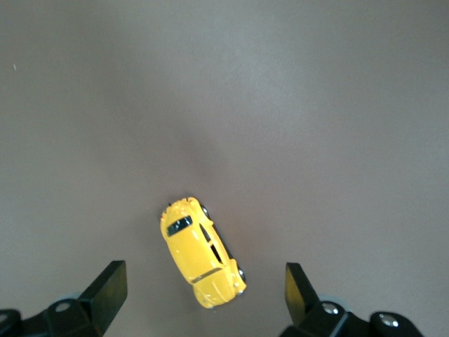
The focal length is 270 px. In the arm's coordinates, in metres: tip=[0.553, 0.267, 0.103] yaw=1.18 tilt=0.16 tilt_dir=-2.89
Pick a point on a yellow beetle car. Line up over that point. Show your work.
Yellow beetle car: at (205, 261)
Where the gripper would land: (224, 230)
Error right in the image ≈ -0.014 m
Error up in the image ≈ -0.020 m
Image right, in the arm's axes = (cos(yaw), sin(yaw)) = (cos(1.18), sin(1.18)) = (0.381, 0.925)
Image up, in the arm's axes = (-sin(yaw), cos(yaw)) = (-0.925, 0.381)
Move = error right × image right + error up × image up = -0.014 × (0.381, 0.925) + (-0.020) × (-0.925, 0.381) = (0.013, -0.021) m
Target = tip + move = (0.553, 0.267) + (0.013, -0.021) = (0.566, 0.246) m
Length of the move = √(0.013² + (-0.021)²) = 0.025 m
Lined up to begin with (within 0.02 m)? 0.025 ≥ 0.02, so no
